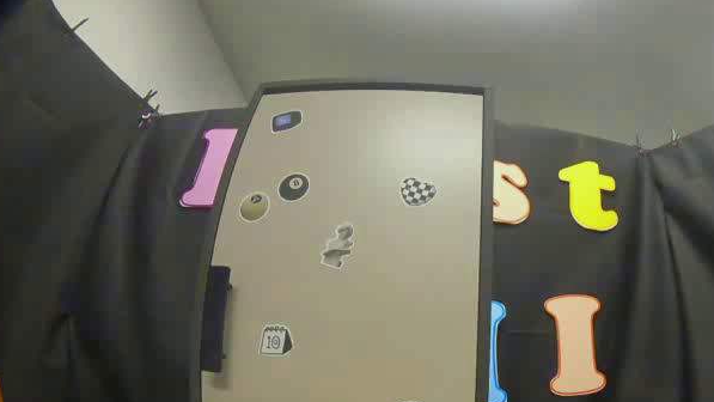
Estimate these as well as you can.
[request] which is nearer, the spot at (249, 172) or the spot at (506, 318)
Answer in a sentence.
[reply] Depth-wise, of the spot at (249, 172) and the spot at (506, 318), the nearer is the spot at (249, 172).
[request] Report the depth value at the spot at (340, 148). A rough figure will do. Answer in a sentence.
[reply] The camera is separated from the spot at (340, 148) by 56 cm.
[request] What's the range from the camera to the spot at (614, 291)? A rough figure will do. Answer in a sentence.
[reply] The spot at (614, 291) sits 92 cm from the camera.
[request] Say the depth of the spot at (478, 170). A rough figure will do. Answer in a sentence.
[reply] Measured from the camera, the spot at (478, 170) is 51 cm away.
[request] does the camera sit more than 200 cm from the spot at (615, 235)
Yes or no?
[reply] No.
